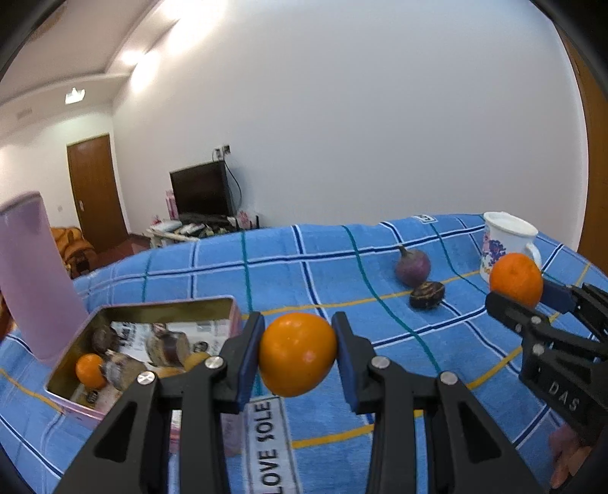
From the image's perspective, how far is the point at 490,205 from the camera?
2.890 feet

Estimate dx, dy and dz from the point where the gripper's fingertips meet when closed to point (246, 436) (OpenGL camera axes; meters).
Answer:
(-0.039, -0.099, -0.006)

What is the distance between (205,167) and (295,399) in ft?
6.006

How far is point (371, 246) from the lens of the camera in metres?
0.332

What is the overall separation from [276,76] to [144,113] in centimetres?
209.7

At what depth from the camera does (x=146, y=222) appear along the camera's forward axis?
2.896 m

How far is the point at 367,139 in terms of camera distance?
3.635 feet

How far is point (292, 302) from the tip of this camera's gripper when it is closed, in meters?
0.153

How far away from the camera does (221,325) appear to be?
9.79 inches

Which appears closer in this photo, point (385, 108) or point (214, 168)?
point (385, 108)

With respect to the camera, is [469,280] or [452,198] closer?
[469,280]

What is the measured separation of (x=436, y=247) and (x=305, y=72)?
1.358m

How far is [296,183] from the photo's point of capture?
1454 mm

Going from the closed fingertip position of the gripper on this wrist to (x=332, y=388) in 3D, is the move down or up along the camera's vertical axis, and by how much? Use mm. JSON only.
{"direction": "down", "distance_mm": 71}

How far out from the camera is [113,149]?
2800 millimetres

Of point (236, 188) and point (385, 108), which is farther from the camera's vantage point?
point (236, 188)

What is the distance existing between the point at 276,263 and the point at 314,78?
4.361 ft

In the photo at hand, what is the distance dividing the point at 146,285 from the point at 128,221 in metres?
4.233

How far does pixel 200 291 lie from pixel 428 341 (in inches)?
11.14

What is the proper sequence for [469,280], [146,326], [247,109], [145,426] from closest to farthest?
[145,426] < [146,326] < [469,280] < [247,109]

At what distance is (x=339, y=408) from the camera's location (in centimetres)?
15.1

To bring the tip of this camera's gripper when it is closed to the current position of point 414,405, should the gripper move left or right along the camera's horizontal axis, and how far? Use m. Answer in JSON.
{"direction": "right", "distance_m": 0.042}

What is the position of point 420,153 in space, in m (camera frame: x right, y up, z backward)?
(0.633, 0.553, -0.993)

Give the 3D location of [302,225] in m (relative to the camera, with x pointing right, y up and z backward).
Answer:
(0.006, 0.053, -0.355)

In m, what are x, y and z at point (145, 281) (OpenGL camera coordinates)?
(-0.228, -0.031, -0.292)

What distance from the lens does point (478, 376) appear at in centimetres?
14.5

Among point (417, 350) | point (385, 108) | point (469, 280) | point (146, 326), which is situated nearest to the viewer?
point (417, 350)
